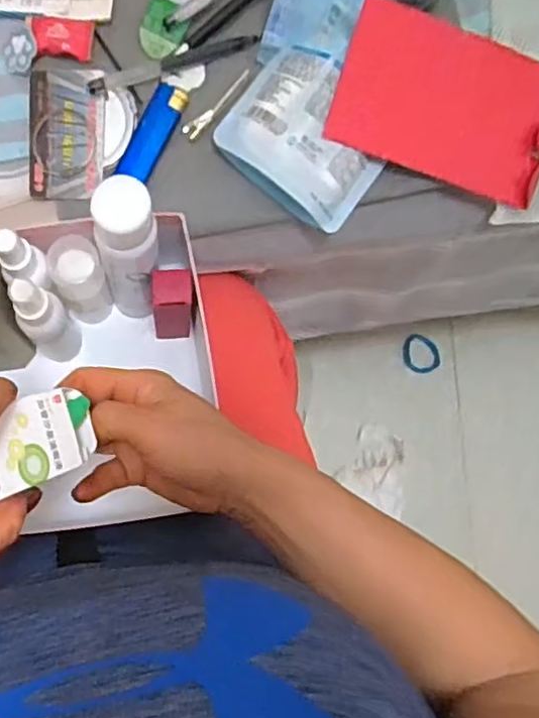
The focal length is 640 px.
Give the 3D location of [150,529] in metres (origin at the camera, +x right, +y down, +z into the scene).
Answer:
(-0.080, 0.115, 0.397)

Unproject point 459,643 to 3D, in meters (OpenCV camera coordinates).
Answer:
(0.095, 0.152, 0.336)

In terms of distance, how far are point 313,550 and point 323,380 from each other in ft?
1.991

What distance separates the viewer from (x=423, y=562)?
354mm

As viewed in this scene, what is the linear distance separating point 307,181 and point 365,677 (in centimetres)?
32.7

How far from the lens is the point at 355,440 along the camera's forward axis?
0.964m

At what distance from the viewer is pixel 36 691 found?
220mm

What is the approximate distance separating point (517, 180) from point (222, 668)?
409 millimetres

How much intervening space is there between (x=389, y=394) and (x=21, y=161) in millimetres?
652

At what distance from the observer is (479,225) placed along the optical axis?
539 millimetres

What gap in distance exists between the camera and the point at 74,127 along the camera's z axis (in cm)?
46.7

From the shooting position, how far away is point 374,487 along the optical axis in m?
0.952

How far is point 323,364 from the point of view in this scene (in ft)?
3.123

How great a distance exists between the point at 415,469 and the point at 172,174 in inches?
24.88

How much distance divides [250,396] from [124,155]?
21.0cm

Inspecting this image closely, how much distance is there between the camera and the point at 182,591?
268 millimetres

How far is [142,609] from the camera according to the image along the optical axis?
257mm

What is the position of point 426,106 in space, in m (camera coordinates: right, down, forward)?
(0.095, -0.159, 0.489)
